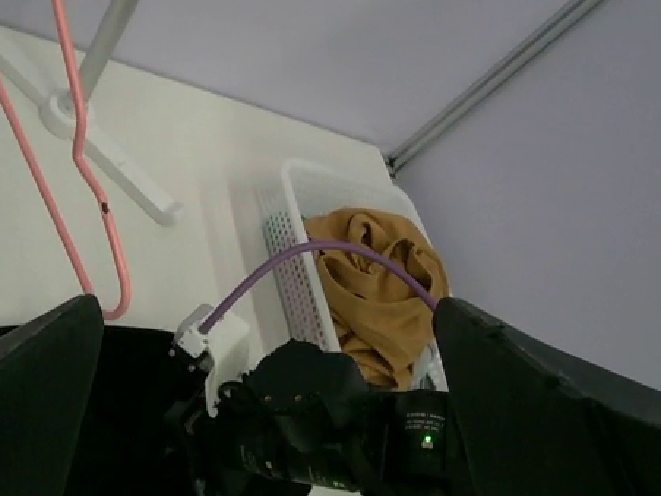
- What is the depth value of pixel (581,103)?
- approx. 0.97 m
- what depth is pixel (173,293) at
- approx. 0.65 m
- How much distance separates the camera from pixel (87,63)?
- approx. 0.60 m
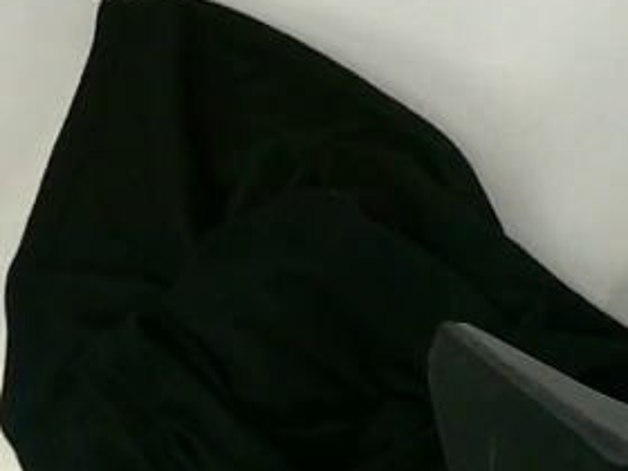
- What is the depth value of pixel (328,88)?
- approx. 0.42 m
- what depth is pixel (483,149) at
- approx. 0.43 m
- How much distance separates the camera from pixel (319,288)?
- approx. 0.36 m
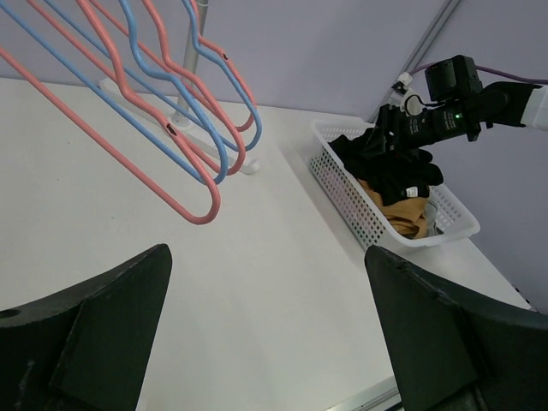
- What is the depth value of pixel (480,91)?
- approx. 0.49 m
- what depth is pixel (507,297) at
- approx. 0.71 m
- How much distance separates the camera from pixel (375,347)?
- approx. 0.50 m
